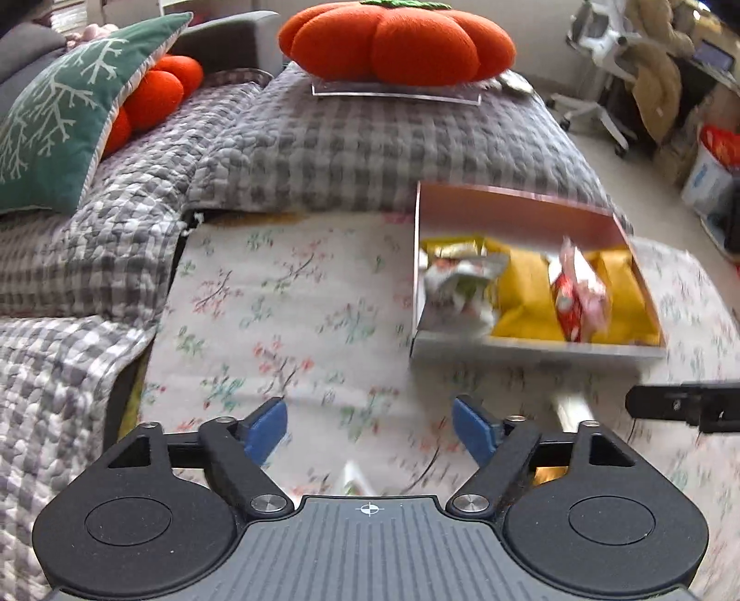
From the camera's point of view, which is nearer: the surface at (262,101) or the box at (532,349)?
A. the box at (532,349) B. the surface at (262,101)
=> A.
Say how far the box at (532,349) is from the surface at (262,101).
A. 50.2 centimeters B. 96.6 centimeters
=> A.
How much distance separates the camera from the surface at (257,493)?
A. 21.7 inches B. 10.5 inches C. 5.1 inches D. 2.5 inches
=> D.
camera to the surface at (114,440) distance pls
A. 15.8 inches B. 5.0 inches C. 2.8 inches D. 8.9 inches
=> D.
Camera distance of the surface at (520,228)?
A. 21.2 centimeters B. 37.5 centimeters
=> B.
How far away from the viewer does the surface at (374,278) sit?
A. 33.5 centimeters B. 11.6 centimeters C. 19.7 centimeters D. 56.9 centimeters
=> A.
